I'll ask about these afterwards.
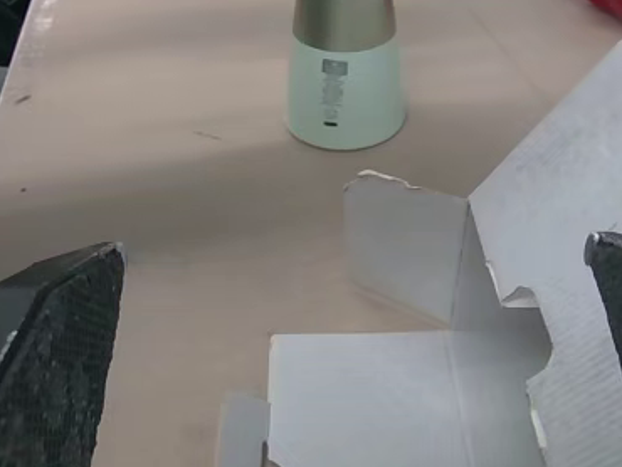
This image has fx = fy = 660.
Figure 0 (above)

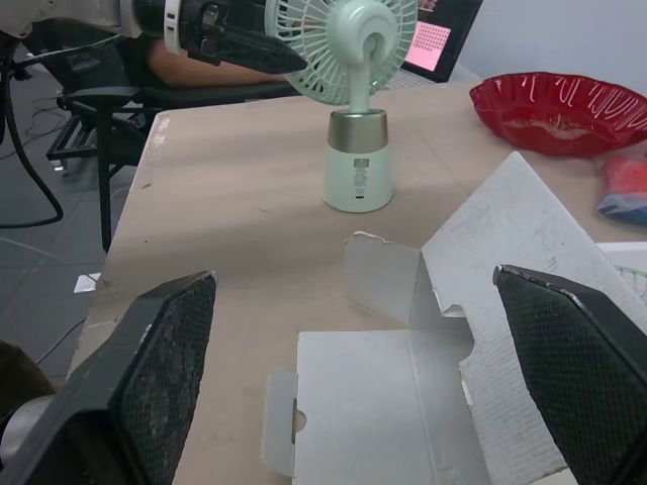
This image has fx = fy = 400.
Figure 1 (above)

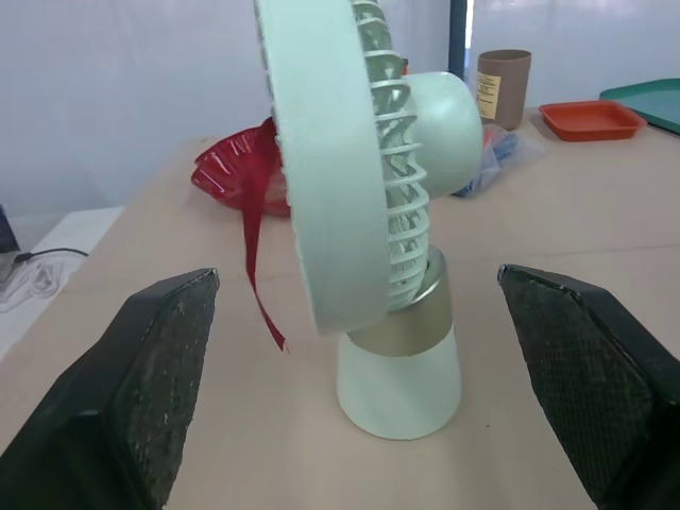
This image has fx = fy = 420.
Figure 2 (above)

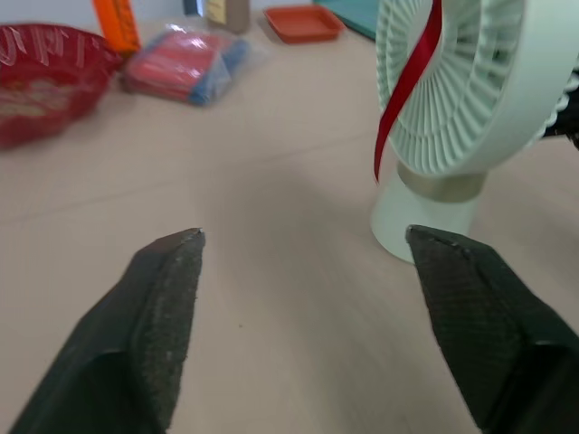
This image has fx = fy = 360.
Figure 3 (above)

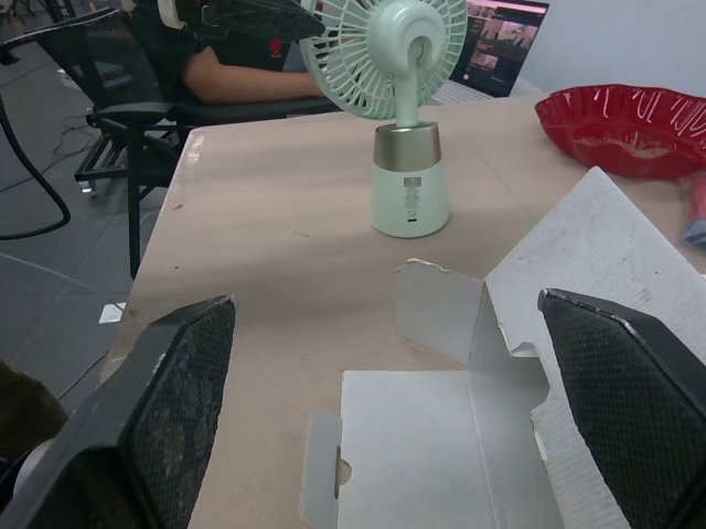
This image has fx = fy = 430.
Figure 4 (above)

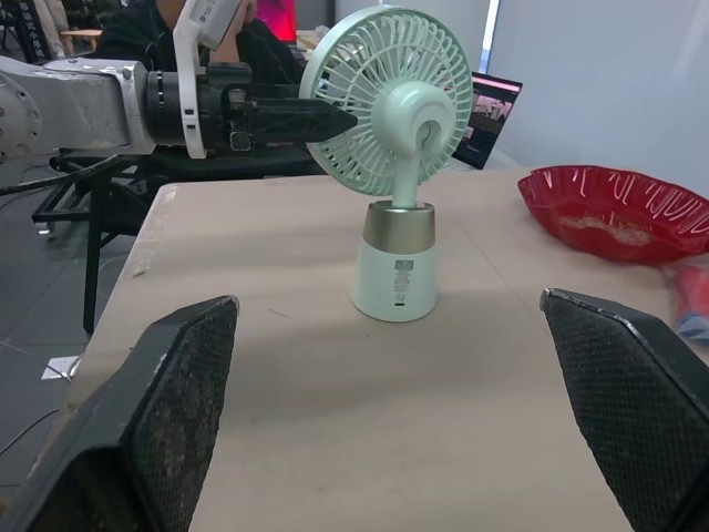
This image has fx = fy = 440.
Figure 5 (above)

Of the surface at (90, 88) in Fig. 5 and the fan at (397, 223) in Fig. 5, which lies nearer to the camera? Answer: Going with the surface at (90, 88) in Fig. 5.
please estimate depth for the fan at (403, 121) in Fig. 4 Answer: 36.1 centimeters, roughly.
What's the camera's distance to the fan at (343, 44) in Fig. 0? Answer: Roughly 36.7 centimeters from the viewpoint.
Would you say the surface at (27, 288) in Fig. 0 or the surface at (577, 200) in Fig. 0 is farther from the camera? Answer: The surface at (577, 200) in Fig. 0, by depth.
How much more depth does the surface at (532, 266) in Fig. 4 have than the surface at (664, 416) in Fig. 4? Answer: Roughly 12.0 centimeters farther from the camera.
